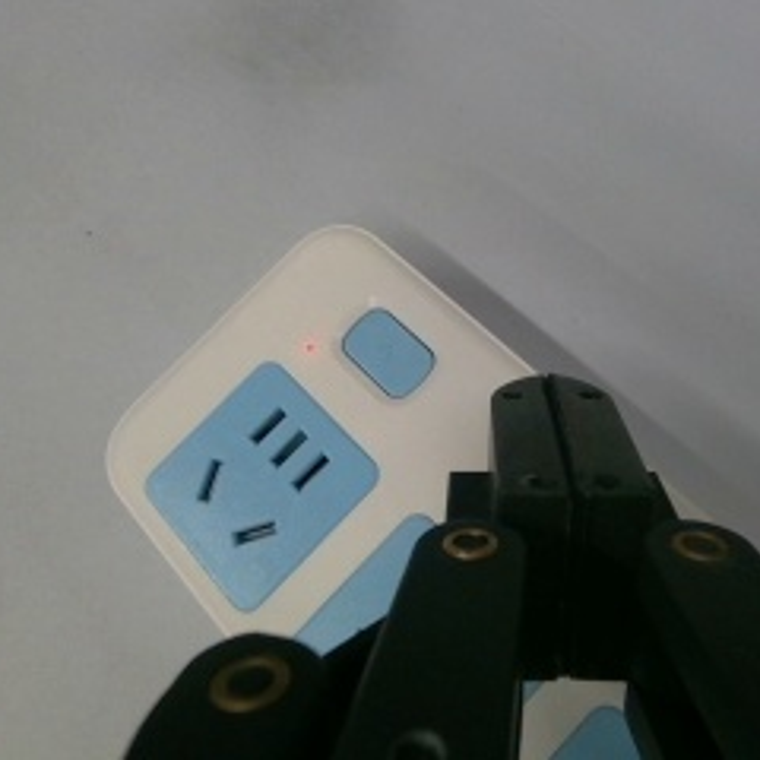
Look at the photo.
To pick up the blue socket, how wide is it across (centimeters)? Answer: 3.4
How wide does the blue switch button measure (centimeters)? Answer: 1.2
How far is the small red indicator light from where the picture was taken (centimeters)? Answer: 13.0
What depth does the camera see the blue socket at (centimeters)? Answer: 12.3
